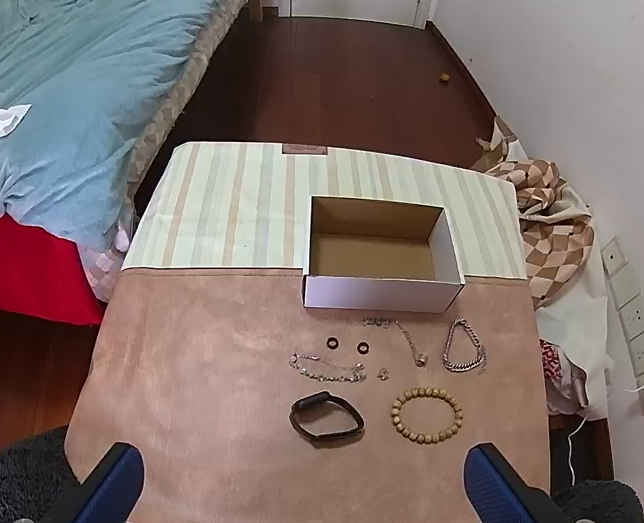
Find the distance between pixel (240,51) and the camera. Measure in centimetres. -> 184.3 centimetres.
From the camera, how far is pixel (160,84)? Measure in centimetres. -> 65.3 centimetres.
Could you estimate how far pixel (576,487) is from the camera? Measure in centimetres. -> 36.7 centimetres.
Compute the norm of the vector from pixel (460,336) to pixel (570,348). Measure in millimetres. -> 486 millimetres.
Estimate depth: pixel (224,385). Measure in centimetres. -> 40.8 centimetres.
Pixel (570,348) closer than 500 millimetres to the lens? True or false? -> False.
